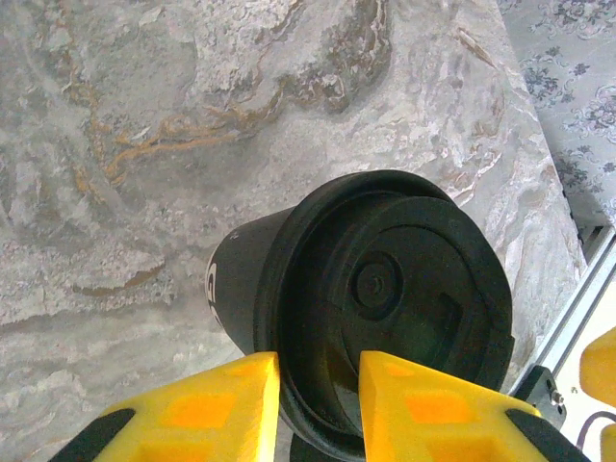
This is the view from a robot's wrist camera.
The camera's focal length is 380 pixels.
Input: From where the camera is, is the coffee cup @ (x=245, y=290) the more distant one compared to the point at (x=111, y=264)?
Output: no
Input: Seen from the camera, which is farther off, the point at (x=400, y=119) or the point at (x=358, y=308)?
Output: the point at (x=400, y=119)
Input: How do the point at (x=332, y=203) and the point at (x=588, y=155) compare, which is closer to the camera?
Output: the point at (x=332, y=203)
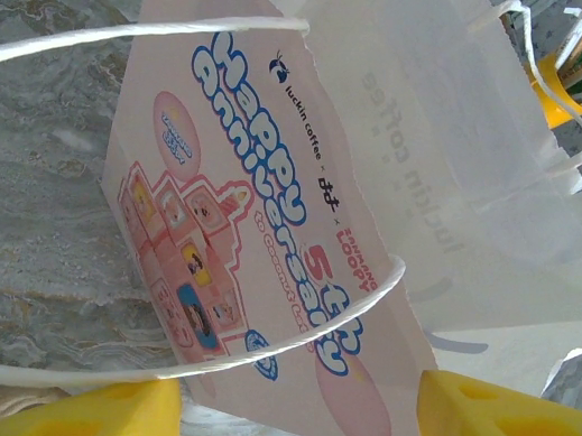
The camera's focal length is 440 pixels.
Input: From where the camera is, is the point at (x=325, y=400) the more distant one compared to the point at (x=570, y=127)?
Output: no
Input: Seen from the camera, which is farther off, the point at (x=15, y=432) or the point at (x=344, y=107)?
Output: the point at (x=344, y=107)
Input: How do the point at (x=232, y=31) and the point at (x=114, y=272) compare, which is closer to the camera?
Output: the point at (x=232, y=31)
